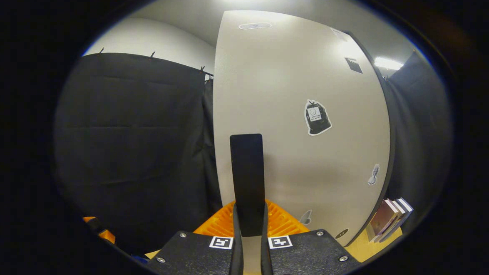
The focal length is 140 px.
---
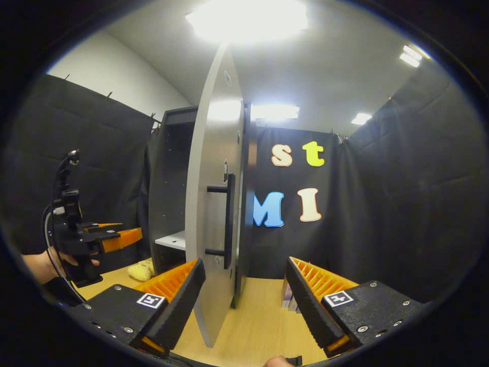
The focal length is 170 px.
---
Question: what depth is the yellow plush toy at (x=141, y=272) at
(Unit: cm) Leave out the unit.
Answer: 56.3

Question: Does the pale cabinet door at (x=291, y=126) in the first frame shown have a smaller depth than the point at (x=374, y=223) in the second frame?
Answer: Yes

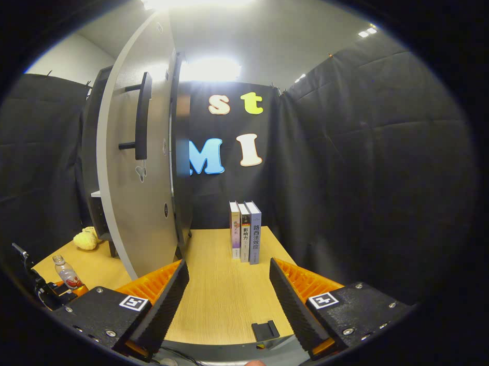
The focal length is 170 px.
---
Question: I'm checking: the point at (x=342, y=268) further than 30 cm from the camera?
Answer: Yes

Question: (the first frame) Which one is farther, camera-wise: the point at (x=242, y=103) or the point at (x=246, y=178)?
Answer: point at (x=242, y=103)

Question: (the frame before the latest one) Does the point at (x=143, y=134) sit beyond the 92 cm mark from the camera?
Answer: Yes

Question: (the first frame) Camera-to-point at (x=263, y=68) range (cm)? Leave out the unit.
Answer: 17.6

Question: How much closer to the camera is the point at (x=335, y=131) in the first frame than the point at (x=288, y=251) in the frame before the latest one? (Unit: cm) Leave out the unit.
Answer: 83.0

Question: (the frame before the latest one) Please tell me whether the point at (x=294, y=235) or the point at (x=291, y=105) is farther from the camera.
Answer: point at (x=291, y=105)

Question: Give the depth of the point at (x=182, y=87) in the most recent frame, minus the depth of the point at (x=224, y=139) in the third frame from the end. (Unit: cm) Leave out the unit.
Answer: 31.1

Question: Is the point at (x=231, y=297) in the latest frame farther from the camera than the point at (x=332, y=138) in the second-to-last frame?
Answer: No

